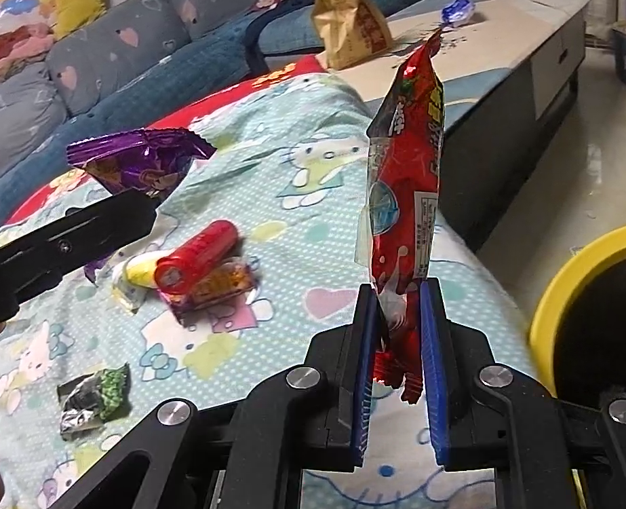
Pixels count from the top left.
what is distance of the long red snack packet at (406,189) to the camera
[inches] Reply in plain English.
The long red snack packet at (406,189) sits 4.6 inches from the camera.
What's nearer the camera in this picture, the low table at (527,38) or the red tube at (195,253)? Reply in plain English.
Of the low table at (527,38) and the red tube at (195,253), the camera is closer to the red tube.
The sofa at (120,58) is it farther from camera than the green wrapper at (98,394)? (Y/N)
Y
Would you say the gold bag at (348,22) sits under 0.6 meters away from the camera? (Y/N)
N
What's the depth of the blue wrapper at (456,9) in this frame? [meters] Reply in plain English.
Looking through the camera, the blue wrapper at (456,9) is about 1.047 meters away.
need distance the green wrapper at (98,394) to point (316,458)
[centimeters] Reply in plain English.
The straight-line distance between the green wrapper at (98,394) and point (316,458) is 26.8 centimeters.
